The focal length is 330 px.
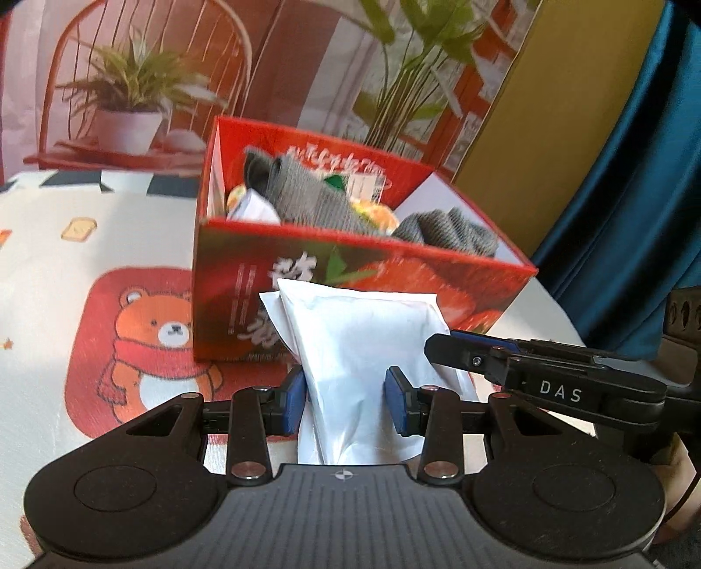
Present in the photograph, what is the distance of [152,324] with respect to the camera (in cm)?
24.1

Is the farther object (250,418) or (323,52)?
(323,52)

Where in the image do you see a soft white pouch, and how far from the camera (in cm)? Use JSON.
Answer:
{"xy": [364, 350], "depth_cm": 17.6}

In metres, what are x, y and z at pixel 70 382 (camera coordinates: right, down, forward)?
(-0.203, 0.065, 0.173)

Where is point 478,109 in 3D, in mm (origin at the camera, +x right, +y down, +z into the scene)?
(300, -417, 602)

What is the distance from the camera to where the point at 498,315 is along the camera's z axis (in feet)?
1.064

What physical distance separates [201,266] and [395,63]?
1.852 ft

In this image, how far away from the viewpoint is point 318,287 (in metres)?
0.189

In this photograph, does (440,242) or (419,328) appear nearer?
(419,328)

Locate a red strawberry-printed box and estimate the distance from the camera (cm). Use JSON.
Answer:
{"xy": [394, 280], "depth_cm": 23.2}

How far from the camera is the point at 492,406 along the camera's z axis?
3.45 inches

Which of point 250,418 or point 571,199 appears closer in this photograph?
point 250,418

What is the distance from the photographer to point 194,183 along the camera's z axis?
0.436 meters

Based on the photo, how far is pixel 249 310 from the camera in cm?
21.2

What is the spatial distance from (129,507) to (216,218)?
14.7 cm

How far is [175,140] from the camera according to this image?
50.1cm

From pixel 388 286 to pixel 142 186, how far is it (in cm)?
38.4

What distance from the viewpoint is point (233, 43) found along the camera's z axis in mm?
407

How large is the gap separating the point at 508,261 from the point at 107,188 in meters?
0.520

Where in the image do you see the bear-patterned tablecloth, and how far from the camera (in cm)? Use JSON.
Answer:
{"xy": [87, 263], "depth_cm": 25.3}
